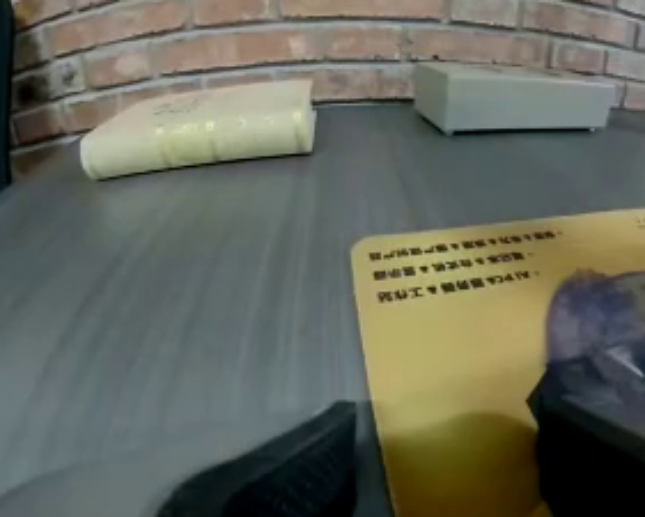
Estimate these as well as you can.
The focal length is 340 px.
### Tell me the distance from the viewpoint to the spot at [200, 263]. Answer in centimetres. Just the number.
21.0

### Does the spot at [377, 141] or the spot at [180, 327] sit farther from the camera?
spot at [377, 141]

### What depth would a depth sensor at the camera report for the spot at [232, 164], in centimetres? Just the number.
33.1

